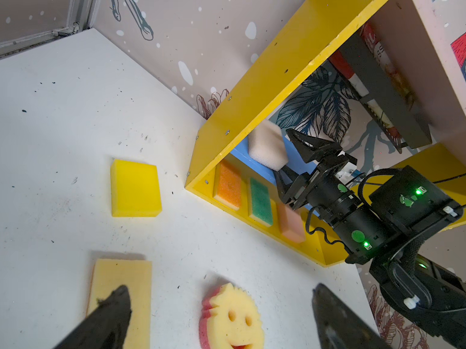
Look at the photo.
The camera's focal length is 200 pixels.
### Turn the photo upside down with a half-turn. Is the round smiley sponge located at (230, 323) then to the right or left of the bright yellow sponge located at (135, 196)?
left

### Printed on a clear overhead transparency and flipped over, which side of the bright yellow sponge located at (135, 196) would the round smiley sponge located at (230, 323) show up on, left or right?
left

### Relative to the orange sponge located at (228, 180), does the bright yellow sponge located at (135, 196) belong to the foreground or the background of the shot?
the foreground

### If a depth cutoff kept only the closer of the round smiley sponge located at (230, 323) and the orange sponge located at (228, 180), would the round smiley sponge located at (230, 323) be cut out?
no

